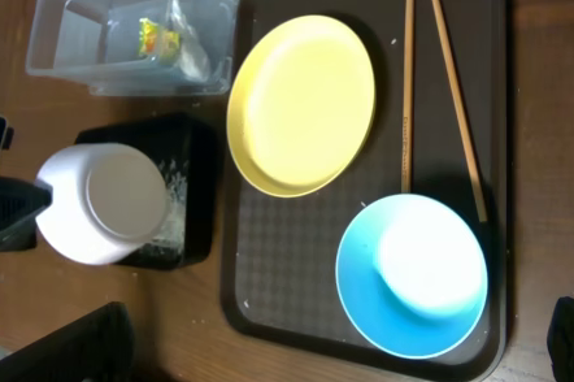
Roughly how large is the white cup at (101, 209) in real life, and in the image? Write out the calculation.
Actual size ~ 10.7 cm
Edge pixels: (101, 144), (101, 264)
Apparent size = 264 - 144 = 120 px
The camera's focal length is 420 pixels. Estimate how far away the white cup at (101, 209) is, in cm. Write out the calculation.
Distance from the camera = focal length * actual size / apparent size = 420 * 10.7 / 120 = 37.5 cm
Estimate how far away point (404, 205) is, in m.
0.331
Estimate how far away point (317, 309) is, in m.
0.404
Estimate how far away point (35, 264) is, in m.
0.730
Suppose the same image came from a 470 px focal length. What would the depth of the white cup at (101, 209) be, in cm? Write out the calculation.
Distance from the camera = focal length * actual size / apparent size = 470 * 10.7 / 120 = 41.9 cm
